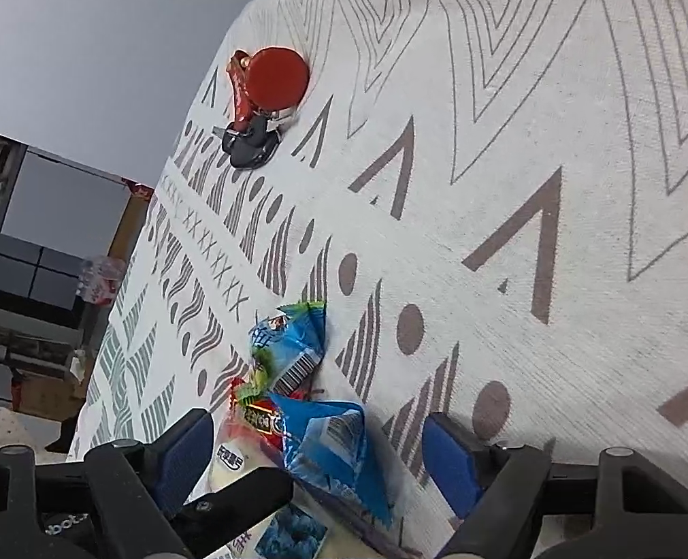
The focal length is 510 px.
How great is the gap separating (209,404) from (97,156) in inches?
48.38

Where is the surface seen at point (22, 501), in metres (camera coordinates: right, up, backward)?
(-0.049, -0.034, -0.062)

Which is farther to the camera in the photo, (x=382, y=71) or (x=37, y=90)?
(x=37, y=90)

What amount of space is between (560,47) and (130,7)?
1341 millimetres

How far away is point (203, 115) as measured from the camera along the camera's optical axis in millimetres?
466

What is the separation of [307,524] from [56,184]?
8.506ft

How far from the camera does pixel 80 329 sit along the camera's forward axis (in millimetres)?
2988

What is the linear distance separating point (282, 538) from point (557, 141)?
6.19 inches

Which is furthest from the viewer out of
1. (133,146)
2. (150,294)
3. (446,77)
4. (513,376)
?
(133,146)

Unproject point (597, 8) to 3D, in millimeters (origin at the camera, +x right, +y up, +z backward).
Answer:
(75, 79, -120)

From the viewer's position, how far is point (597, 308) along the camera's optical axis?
11.7cm

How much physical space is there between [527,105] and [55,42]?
135.4 cm

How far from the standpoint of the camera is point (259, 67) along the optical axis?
287 mm

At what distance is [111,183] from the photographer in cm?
240.1

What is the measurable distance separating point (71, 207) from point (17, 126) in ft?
4.345

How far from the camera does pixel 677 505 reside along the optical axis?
64 mm

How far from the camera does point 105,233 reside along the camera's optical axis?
249.1 cm

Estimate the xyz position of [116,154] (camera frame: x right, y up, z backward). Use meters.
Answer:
(-0.630, 0.356, -1.295)

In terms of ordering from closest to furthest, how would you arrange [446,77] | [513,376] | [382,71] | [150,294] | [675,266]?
[675,266], [513,376], [446,77], [382,71], [150,294]

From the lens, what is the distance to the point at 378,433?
17.1 cm

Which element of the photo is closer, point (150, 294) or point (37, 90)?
point (150, 294)

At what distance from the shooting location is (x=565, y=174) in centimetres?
13.3
